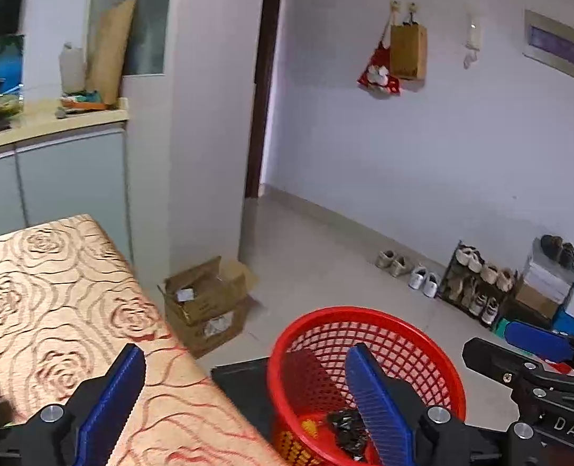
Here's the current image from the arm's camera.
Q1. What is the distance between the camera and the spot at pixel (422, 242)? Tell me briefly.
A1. Maybe 1.9 m.

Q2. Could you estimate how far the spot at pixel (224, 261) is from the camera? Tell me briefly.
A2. Estimated at 1.2 m.

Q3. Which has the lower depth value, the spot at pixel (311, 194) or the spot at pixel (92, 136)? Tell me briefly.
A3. the spot at pixel (92, 136)

